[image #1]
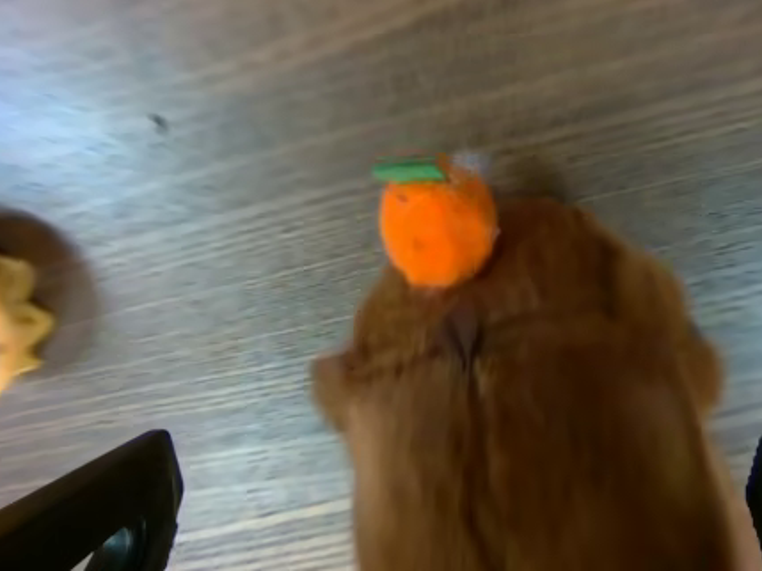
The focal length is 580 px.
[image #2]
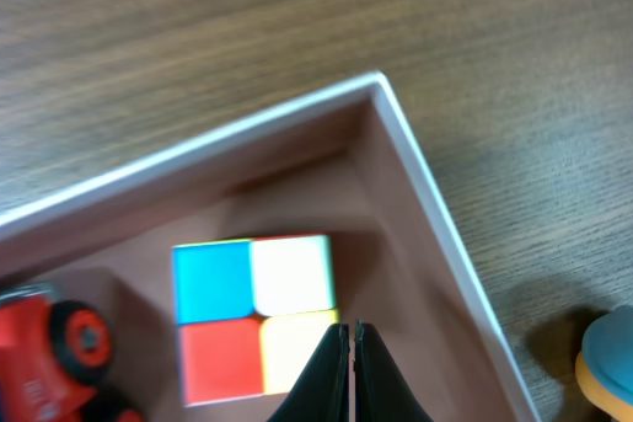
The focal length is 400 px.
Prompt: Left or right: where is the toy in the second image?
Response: left

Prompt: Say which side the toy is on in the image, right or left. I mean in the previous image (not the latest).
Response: right

